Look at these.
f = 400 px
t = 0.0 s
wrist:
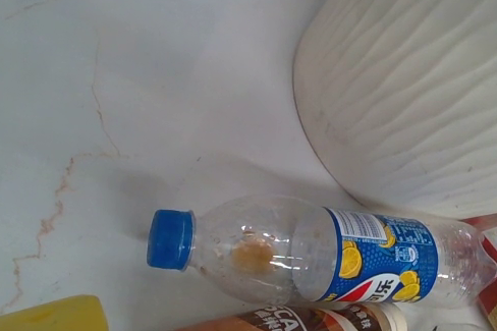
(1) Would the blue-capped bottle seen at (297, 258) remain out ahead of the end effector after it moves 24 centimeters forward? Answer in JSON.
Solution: {"result": false}
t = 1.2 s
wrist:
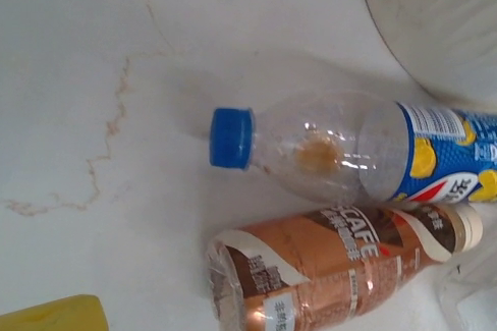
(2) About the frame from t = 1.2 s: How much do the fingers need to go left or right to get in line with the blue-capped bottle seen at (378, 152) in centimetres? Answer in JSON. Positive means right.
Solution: {"right_cm": 3.9}
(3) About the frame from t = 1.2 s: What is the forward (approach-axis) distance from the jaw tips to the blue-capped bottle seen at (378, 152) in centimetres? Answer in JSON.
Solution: {"result_cm": 11.9}
